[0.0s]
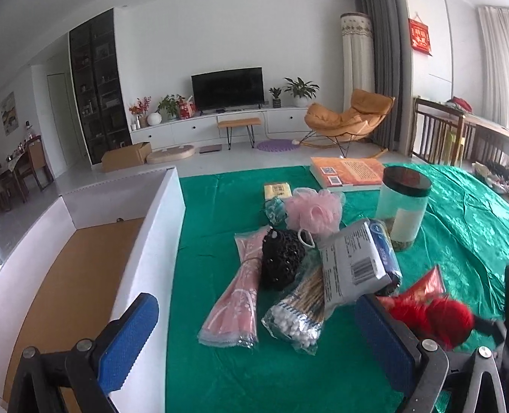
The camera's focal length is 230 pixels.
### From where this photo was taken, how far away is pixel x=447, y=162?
around 166.6 cm

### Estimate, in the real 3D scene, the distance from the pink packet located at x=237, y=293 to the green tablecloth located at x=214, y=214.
around 23.8 cm

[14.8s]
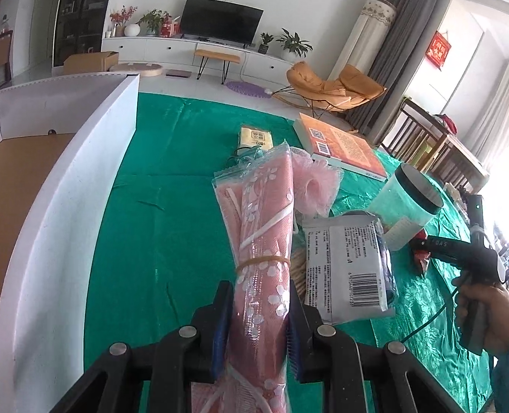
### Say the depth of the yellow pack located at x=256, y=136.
around 37.8 cm

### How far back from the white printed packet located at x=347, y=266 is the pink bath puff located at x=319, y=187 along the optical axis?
around 5.9 cm

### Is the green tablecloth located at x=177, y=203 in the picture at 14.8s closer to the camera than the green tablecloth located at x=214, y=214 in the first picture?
yes

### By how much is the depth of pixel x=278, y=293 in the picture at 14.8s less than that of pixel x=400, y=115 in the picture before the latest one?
205.8 cm

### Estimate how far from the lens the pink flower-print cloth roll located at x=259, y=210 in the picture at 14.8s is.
around 11.5 cm

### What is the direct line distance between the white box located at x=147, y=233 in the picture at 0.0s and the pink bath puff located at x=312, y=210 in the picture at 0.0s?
around 23.2 cm

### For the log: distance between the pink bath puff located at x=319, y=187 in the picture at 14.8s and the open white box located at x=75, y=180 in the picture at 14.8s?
around 24.0 cm

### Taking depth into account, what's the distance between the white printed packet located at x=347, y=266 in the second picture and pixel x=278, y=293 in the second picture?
around 13.4 cm

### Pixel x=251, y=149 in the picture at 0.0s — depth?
around 257.4 cm

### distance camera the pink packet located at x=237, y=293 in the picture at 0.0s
around 25.7 cm

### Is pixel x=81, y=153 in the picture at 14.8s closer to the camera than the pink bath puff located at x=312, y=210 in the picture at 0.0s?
yes

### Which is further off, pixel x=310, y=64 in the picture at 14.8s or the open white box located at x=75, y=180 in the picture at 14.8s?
pixel x=310, y=64 in the picture at 14.8s

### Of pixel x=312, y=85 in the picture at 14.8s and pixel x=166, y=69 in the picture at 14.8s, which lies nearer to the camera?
pixel x=312, y=85 in the picture at 14.8s

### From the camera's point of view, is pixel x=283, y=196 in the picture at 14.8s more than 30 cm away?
no

